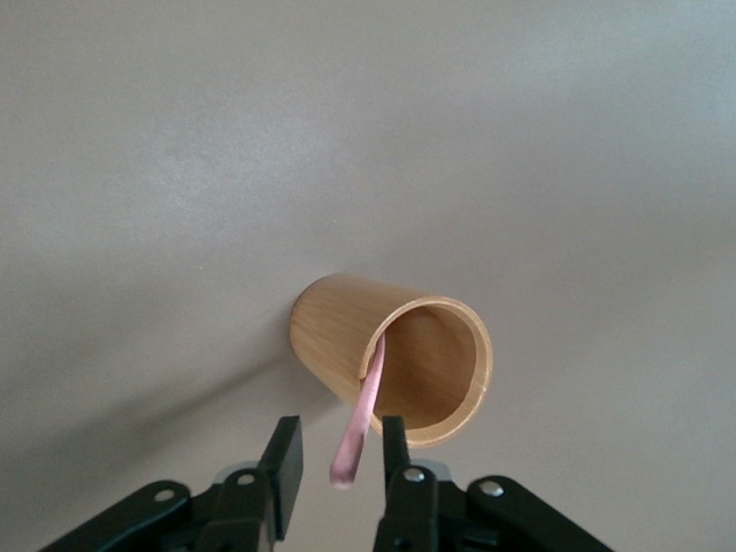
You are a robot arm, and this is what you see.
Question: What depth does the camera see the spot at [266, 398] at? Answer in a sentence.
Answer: The distance between the lens and the spot at [266, 398] is 32.3 cm.

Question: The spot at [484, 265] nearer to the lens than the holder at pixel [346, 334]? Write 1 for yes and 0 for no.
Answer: 0

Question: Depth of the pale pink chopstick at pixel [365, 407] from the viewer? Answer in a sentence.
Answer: The pale pink chopstick at pixel [365, 407] is at a depth of 18.4 cm.

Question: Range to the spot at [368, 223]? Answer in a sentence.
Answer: Looking through the camera, the spot at [368, 223] is about 34.4 cm away.

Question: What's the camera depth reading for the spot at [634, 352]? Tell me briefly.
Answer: The spot at [634, 352] sits 49.9 cm from the camera.

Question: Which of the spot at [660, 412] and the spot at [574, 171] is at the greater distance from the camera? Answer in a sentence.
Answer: Of the two, the spot at [660, 412] and the spot at [574, 171], the farther is the spot at [660, 412].

